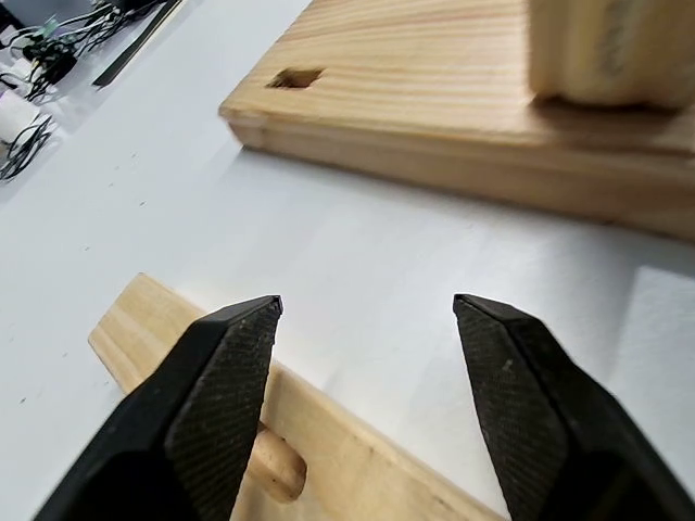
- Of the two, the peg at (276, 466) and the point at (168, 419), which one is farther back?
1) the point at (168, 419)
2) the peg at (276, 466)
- 2) the peg at (276, 466)
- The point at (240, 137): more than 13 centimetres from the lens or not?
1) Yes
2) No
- 1) Yes
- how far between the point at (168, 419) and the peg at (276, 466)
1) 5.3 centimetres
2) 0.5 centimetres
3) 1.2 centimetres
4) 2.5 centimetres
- 1) 5.3 centimetres
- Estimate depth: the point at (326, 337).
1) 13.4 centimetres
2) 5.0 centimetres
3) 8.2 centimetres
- 1) 13.4 centimetres
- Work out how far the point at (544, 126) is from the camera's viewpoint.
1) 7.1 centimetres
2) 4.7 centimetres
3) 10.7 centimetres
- 3) 10.7 centimetres
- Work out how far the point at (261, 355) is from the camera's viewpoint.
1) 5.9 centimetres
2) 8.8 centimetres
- 2) 8.8 centimetres
